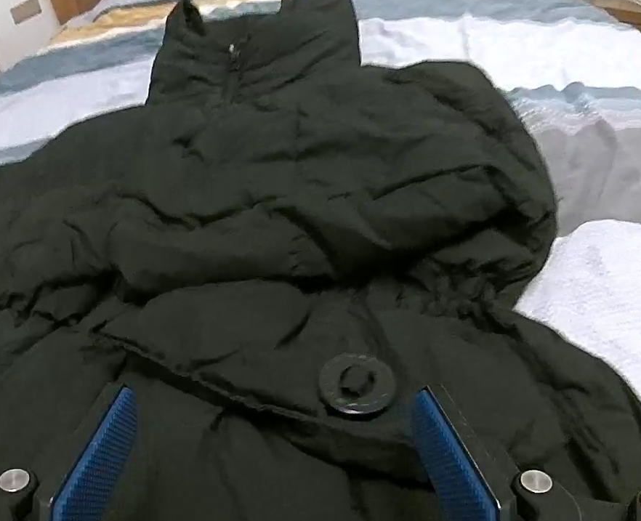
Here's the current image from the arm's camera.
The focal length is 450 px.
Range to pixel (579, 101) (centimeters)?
I'd say 42.2 centimeters.
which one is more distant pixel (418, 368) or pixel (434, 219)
Pixel (434, 219) is deeper.
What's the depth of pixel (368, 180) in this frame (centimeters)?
About 23.7 centimeters.
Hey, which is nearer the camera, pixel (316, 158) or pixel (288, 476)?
The nearer one is pixel (288, 476).
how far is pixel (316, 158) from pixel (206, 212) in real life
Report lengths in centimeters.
Just about 7.1 centimeters.
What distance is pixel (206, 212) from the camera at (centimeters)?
Looks like 24.9 centimeters.
